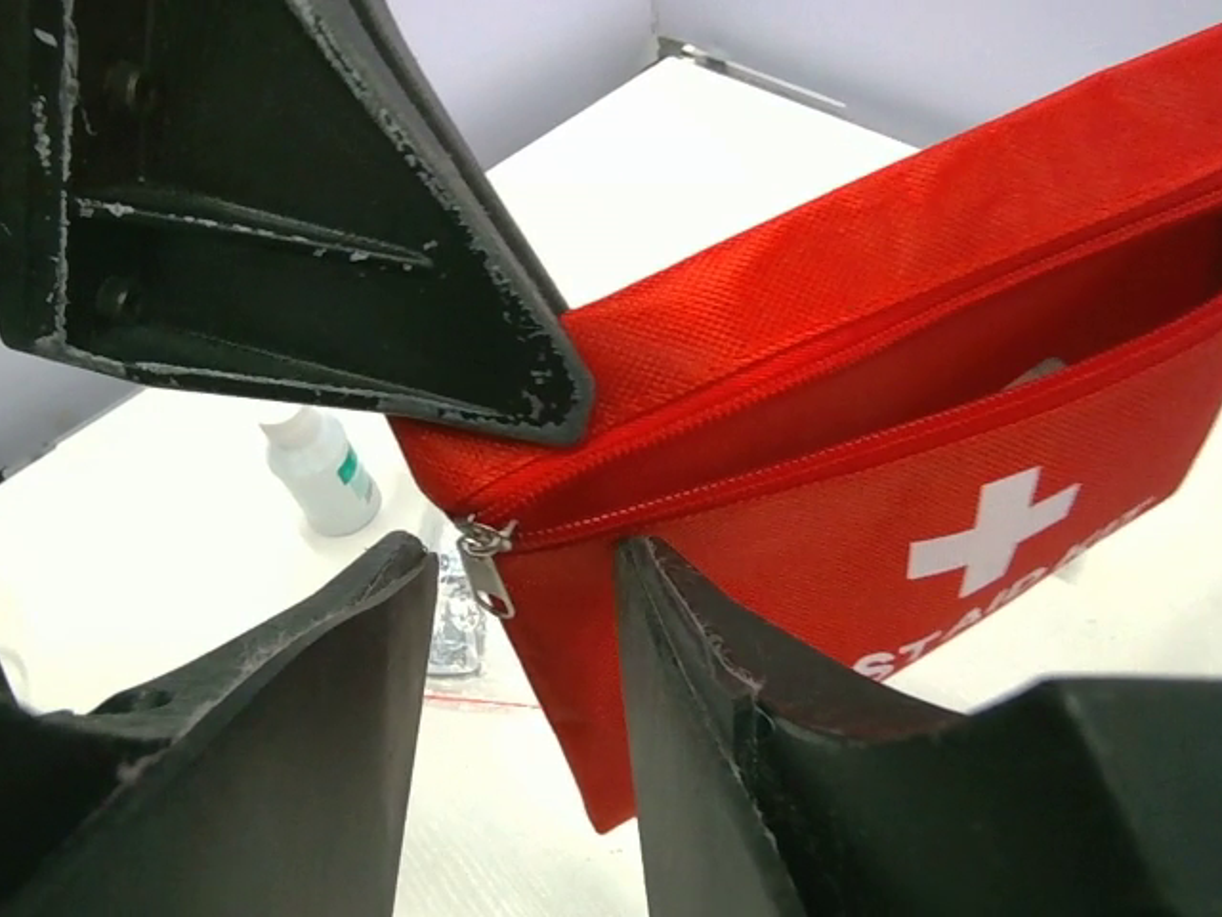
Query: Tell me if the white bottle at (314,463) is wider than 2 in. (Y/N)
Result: N
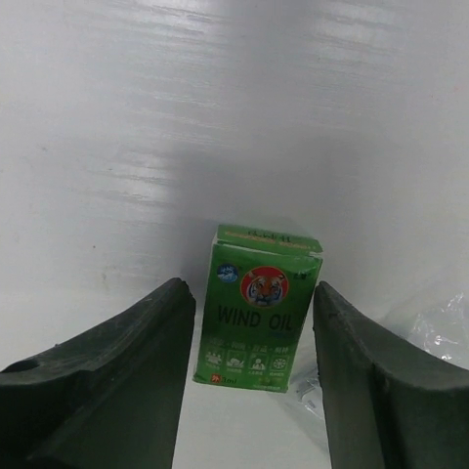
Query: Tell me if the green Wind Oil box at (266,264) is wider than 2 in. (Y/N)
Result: N
